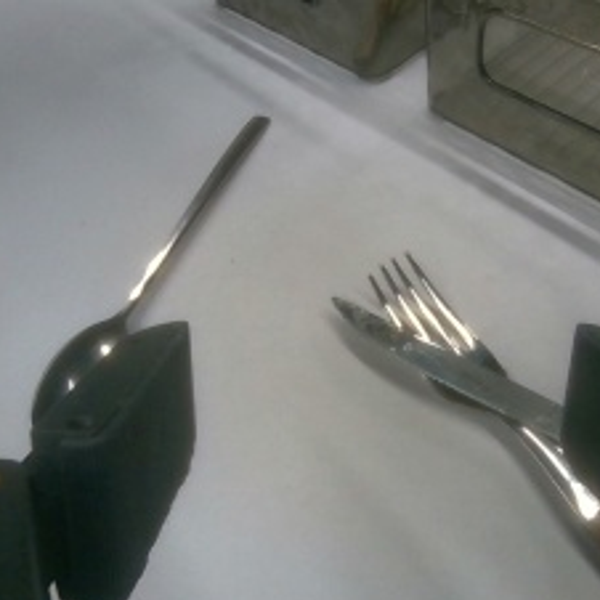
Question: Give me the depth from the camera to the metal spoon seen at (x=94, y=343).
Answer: 22.2 centimeters

